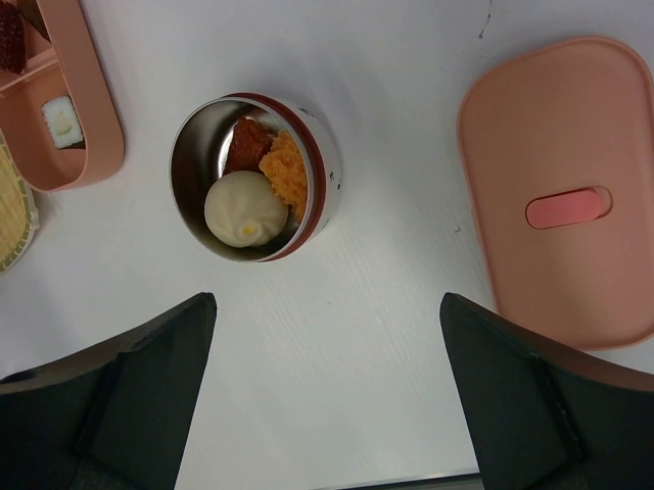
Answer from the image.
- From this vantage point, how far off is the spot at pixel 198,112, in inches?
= 10.3
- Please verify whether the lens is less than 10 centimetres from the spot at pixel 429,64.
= no
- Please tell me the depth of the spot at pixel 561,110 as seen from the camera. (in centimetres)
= 23.0
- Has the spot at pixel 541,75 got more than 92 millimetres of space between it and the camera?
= yes
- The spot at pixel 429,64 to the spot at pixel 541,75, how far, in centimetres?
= 6.6
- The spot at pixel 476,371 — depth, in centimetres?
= 11.4
